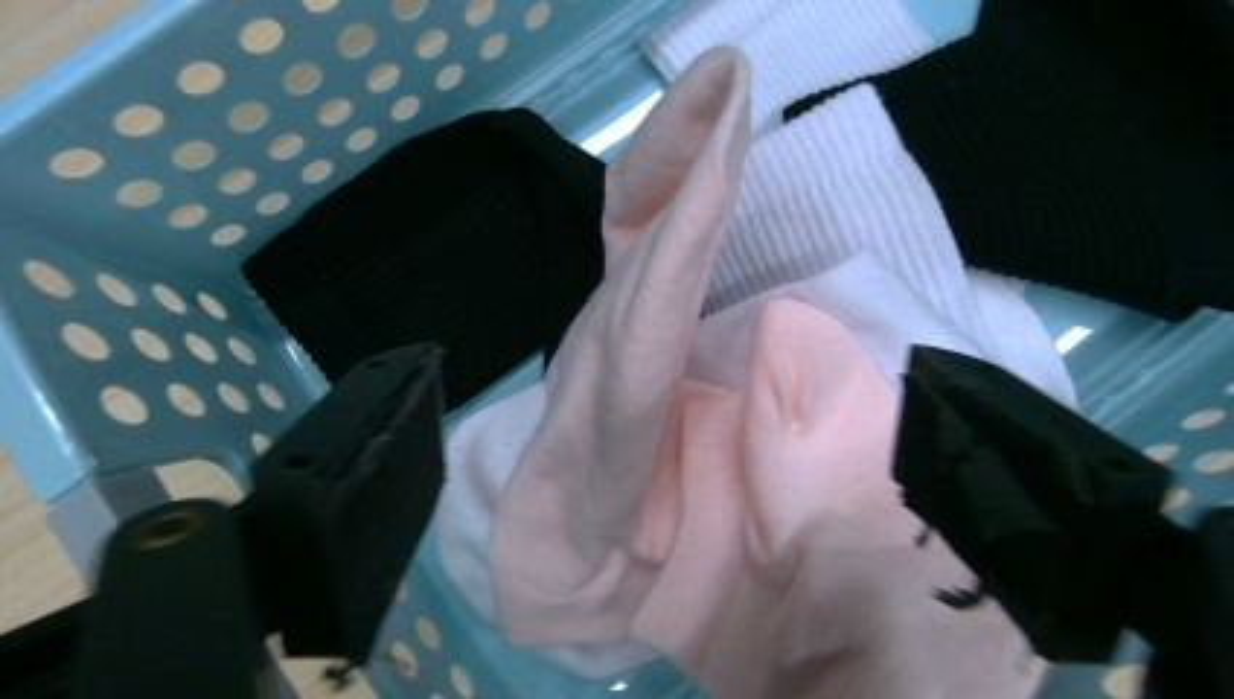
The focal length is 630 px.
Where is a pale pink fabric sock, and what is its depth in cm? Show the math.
Location: (571, 557)
Edge pixels: (554, 642), (676, 81)
Apparent size = sqrt((676 - 554)^2 + (642 - 81)^2) = 574 px
Actual size: about 14.2 cm
Distance from the camera = focal length * actual size / apparent size = 630 * 14.2 / 574 = 15.6 cm
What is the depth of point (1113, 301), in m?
0.175
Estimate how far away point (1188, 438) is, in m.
0.161
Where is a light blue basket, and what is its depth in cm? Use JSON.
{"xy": [219, 109], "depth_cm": 13.7}
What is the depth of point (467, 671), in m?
0.167
